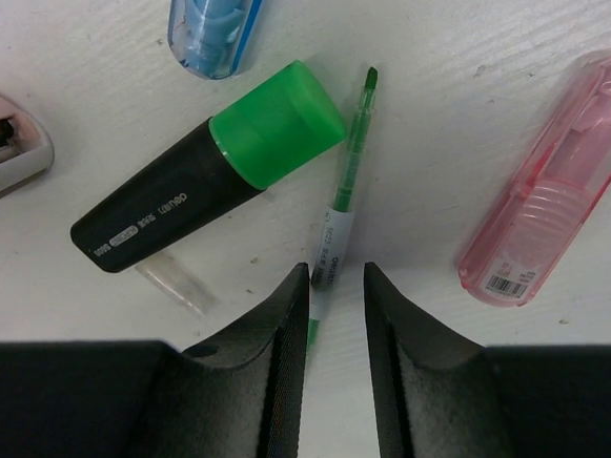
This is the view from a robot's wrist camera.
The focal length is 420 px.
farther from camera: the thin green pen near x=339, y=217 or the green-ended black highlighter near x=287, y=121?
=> The more distant is the thin green pen.
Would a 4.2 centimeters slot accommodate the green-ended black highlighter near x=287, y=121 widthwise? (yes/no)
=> Yes.
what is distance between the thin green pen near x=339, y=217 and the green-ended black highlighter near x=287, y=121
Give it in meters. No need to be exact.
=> 0.04 meters
